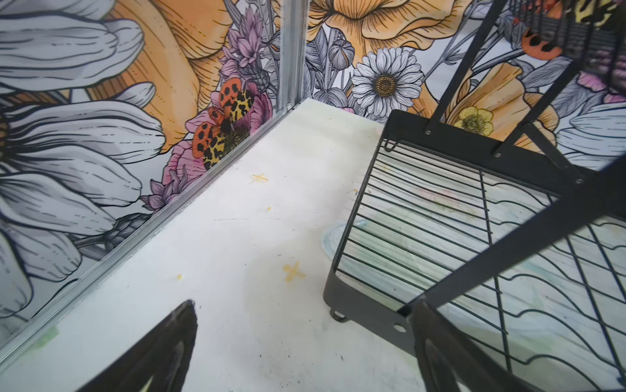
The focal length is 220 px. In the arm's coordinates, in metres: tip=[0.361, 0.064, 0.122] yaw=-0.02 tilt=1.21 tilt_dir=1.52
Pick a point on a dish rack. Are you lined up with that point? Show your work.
Dish rack: pixel (479, 268)
Going straight down, the gripper lands at: (294, 357)
Offset right in the image: about 0.074 m
Offset up in the image: about 0.013 m
Image right, in the arm's axes = (cos(yaw), sin(yaw)) = (cos(-0.02), sin(-0.02)) = (1.000, -0.020)
Image up, in the arm's axes = (-sin(yaw), cos(yaw)) = (0.020, 1.000)
Move = offset right * image right + offset up * image up = 0.074 * (1.000, -0.020) + 0.013 * (0.020, 1.000) = (0.074, 0.012) m
New position = tip + move = (0.361, 0.064) + (0.074, 0.012) = (0.435, 0.076) m
Length of the move = sqrt(0.074^2 + 0.012^2) = 0.075 m
Lined up (within 0.02 m)? 0.075 >= 0.02, so no
